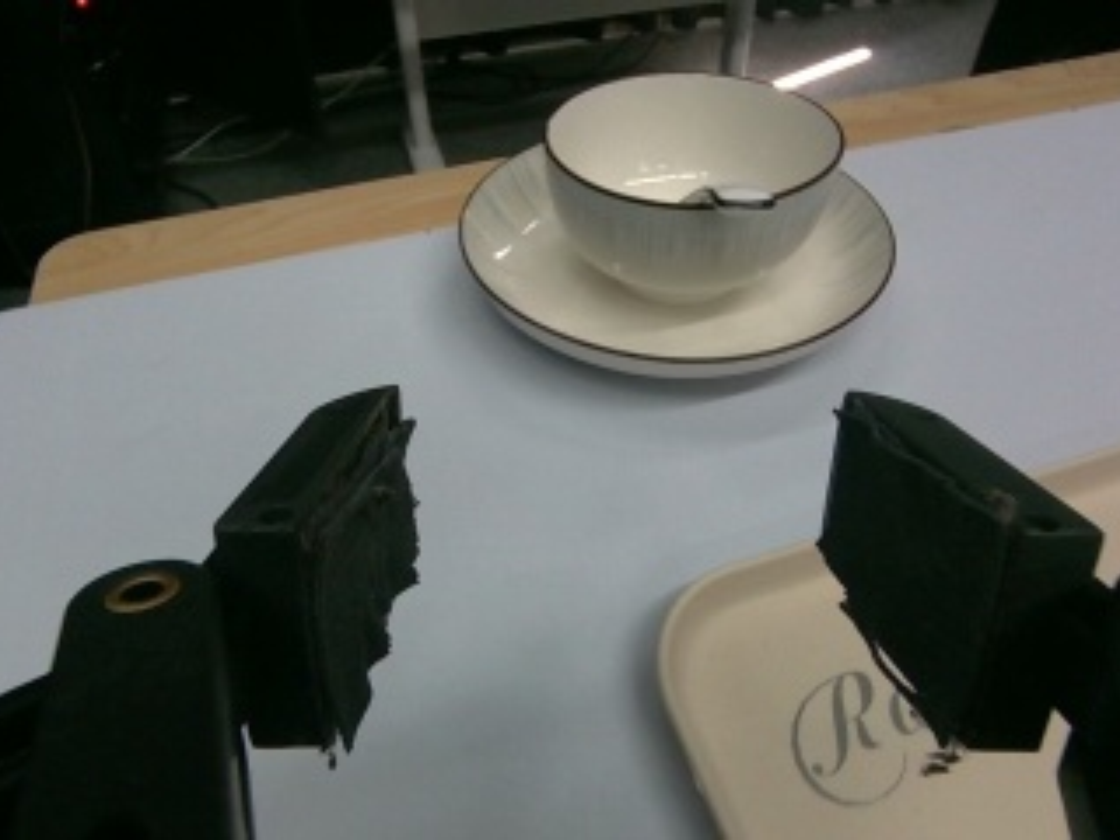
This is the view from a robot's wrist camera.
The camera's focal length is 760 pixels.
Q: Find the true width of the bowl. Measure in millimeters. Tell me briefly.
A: It measures about 99 mm.
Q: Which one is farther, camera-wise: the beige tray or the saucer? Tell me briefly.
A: I think the saucer.
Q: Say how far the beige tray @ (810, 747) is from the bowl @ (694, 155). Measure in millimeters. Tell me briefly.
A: It comes to 249 mm.
